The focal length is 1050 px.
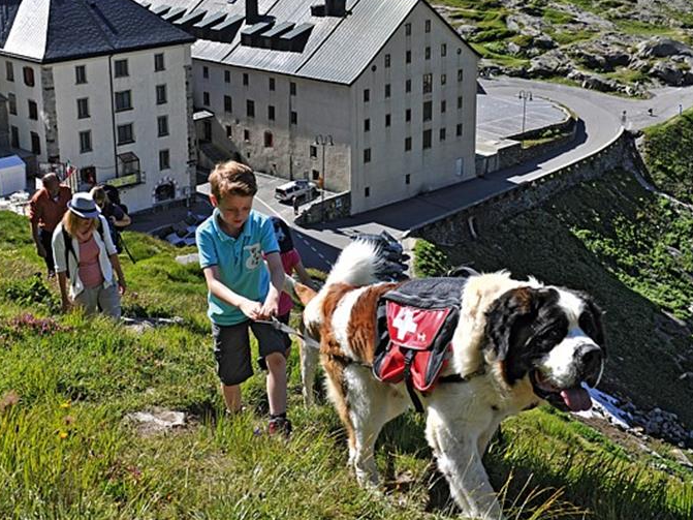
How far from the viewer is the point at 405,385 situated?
7.33 meters

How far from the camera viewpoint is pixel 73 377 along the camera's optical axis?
28.9 feet

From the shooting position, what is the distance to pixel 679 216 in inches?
2481

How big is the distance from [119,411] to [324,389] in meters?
3.03

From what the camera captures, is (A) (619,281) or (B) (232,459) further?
(A) (619,281)

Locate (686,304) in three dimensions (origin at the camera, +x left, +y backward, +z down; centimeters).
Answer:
(-1600, -4991, 209)

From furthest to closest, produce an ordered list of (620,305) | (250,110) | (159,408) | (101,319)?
(250,110), (620,305), (101,319), (159,408)

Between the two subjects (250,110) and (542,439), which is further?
(250,110)

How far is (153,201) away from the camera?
176ft

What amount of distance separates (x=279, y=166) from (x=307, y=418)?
52.6m

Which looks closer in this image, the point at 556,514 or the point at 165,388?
the point at 556,514

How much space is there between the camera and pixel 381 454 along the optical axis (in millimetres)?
8308

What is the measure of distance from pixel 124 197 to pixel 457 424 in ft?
153

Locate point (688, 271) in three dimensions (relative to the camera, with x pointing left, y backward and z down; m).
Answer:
(-17.80, -55.19, 0.59)

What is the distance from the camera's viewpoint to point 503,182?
61.2 m

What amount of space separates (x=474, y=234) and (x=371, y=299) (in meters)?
47.3

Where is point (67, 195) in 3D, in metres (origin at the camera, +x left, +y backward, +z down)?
(3.96, -14.71, -0.91)

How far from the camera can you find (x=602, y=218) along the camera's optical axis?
59923 millimetres

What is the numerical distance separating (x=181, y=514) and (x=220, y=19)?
62.5 meters

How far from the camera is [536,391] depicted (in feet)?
21.6

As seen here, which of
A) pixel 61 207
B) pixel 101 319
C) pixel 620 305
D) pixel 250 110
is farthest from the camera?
pixel 250 110

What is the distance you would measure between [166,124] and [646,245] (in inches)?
1056

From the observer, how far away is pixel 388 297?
7420 mm
